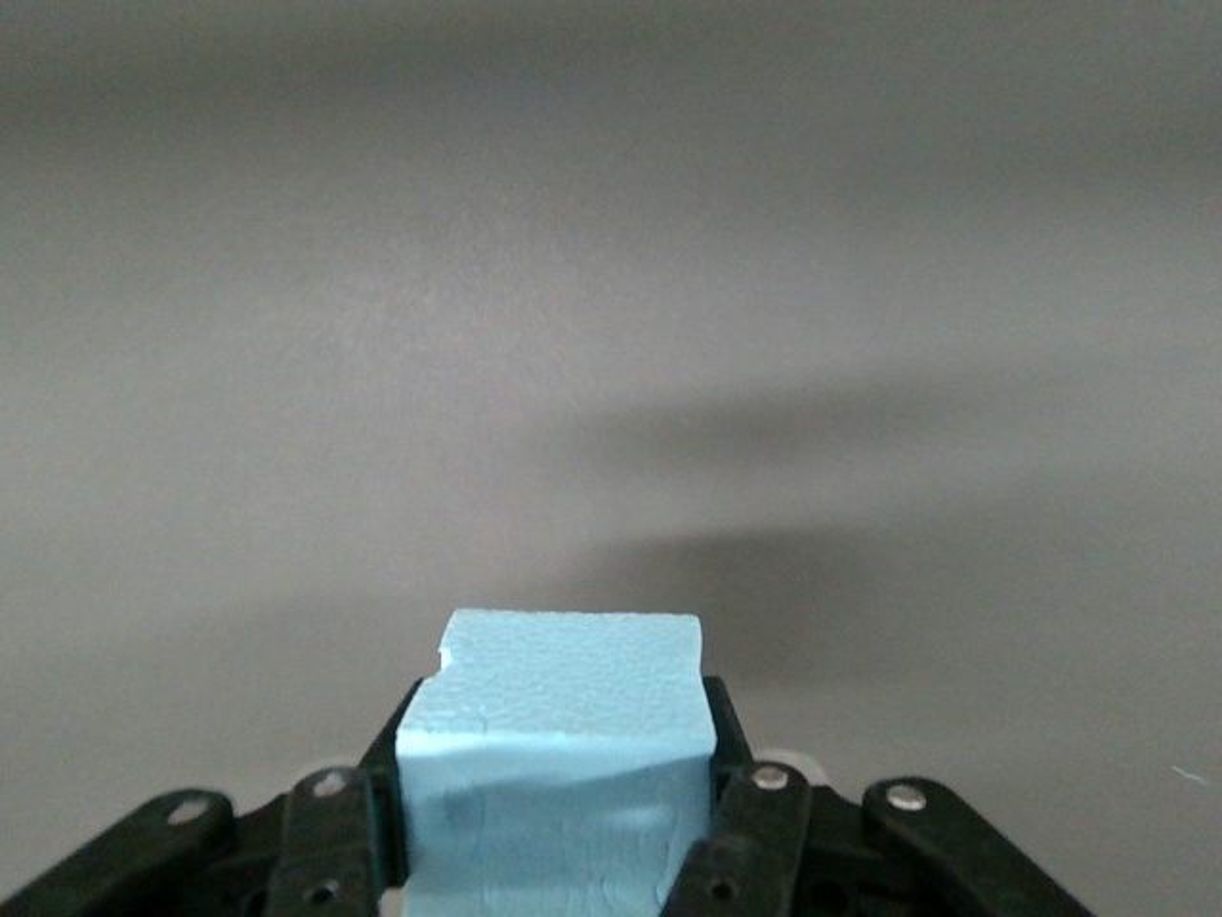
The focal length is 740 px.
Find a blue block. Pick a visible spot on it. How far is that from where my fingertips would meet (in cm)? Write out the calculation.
Where the fingertips would meet: at (570, 746), depth ~ 16.4 cm
Blue block: at (558, 740), depth ~ 11.9 cm
Forward = object depth - fingertip depth = 11.9 - 16.4 = -4.5 cm
Right of the fingertips ~ 0.1 cm
Down from the fingertips ~ -1.8 cm
Straight-line distance = sqrt(forward**2 + right**2 + down**2) = sqrt((-4.5)**2 + 0.1**2 + (-1.8)**2) = 4.8 cm
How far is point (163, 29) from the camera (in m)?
0.285
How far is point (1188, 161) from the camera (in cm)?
29.6
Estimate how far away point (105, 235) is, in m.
0.297
